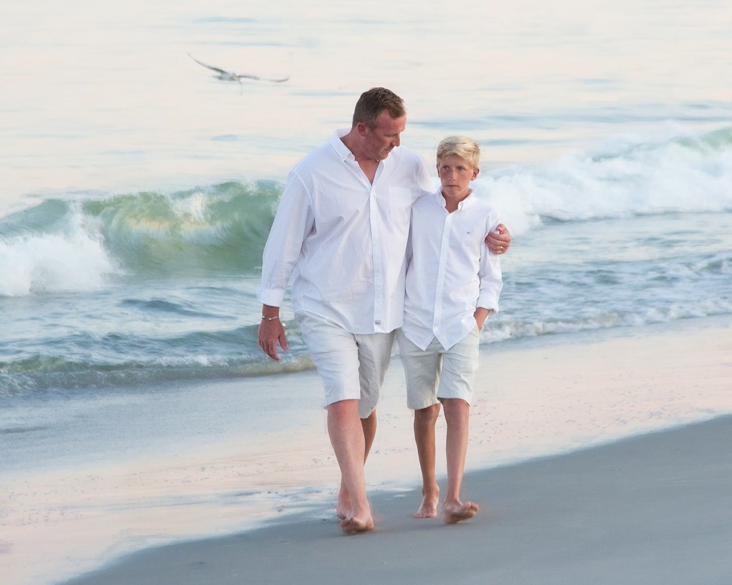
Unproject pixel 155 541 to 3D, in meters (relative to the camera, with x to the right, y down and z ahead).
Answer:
(-0.75, 0.89, 7.69)

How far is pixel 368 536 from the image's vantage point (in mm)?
7363

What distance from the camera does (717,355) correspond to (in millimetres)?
13039

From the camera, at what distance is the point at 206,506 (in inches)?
334

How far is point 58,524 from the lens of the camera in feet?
26.8

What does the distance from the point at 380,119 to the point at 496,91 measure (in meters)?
43.8

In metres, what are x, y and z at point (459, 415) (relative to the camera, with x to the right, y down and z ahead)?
(0.33, 0.44, 7.63)

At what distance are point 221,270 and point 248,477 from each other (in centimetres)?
1482

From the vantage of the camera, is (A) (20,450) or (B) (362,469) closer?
(B) (362,469)

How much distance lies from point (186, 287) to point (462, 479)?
13.0 m

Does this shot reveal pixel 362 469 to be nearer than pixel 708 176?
Yes

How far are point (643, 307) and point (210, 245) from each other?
10.2 metres

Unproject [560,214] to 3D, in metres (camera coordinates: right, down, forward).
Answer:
(2.70, -1.08, 29.80)

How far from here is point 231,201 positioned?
29406mm

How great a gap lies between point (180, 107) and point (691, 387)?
33024 millimetres

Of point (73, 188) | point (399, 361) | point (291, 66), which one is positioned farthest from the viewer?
point (291, 66)

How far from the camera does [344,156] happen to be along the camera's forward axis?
748 cm

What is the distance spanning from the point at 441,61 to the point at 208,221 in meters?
27.7

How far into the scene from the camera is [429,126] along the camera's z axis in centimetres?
4341

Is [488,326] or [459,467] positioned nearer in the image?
[459,467]

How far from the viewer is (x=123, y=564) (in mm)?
7223

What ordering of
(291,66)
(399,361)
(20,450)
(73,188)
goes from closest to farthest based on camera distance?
(20,450) → (399,361) → (73,188) → (291,66)

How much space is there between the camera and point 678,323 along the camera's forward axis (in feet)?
50.5
